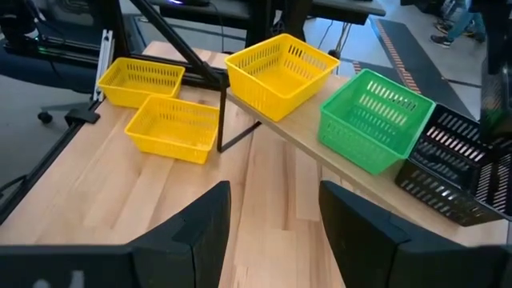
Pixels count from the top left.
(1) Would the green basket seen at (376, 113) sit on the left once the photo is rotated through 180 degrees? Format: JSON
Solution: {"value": "yes"}
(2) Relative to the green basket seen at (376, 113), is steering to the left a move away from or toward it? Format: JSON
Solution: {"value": "away from"}
